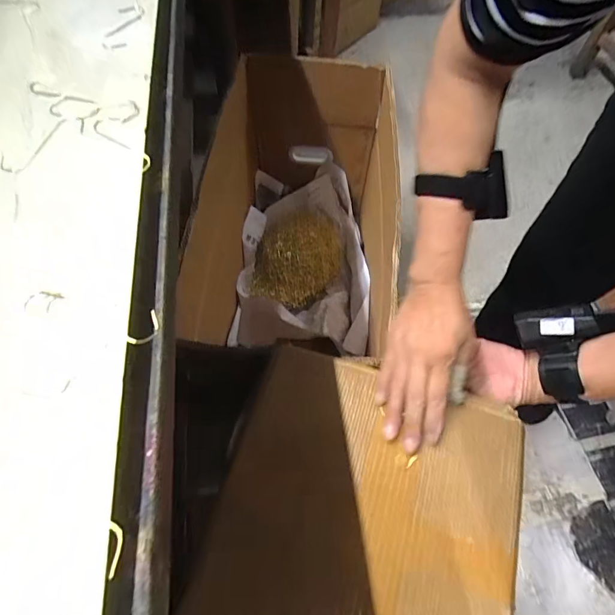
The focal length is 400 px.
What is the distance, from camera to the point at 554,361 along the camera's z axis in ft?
1.332

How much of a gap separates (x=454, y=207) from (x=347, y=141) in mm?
665

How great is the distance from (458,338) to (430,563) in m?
0.197

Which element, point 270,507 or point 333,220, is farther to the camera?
point 333,220

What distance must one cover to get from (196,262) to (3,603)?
116.1 centimetres

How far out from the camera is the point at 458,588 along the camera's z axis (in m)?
0.332

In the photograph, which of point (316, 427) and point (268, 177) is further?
point (268, 177)

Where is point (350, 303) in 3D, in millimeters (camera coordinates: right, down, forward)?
(96, -9, 885)

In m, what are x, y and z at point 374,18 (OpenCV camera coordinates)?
(0.295, -1.260, 1.747)

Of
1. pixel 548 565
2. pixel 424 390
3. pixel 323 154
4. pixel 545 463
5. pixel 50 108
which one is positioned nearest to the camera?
pixel 50 108

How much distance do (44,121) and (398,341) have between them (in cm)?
32.2

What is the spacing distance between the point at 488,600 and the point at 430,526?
0.065 meters

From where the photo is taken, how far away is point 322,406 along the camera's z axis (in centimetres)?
39.9

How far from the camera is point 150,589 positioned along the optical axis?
0.379 feet

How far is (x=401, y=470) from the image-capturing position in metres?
0.372

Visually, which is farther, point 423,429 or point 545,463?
point 545,463

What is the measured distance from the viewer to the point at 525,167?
126.0cm

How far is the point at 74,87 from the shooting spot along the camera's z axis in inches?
7.82

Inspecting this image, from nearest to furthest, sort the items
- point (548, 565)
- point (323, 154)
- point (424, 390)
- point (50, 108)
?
1. point (50, 108)
2. point (424, 390)
3. point (548, 565)
4. point (323, 154)

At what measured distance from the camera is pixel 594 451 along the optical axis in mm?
833

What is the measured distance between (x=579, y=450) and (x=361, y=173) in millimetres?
800

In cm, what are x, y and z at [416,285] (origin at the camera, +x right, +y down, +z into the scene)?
(11.1, -2.3, 40.7)

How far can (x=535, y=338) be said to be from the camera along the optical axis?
418 mm
